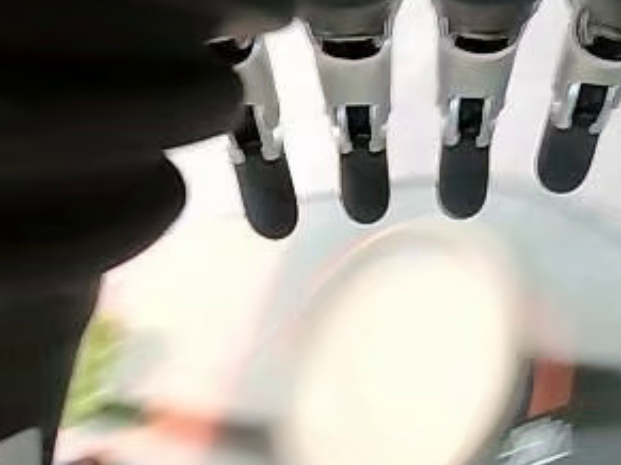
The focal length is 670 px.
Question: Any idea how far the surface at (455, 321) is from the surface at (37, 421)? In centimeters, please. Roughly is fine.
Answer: 34 cm.

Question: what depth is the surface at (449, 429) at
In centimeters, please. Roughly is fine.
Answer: 35 cm.

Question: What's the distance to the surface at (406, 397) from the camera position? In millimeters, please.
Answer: 384 mm.

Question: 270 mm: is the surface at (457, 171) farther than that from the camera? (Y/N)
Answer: N.

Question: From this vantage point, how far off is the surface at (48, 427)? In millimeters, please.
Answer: 66 mm.

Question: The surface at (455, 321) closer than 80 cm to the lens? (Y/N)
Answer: Y.

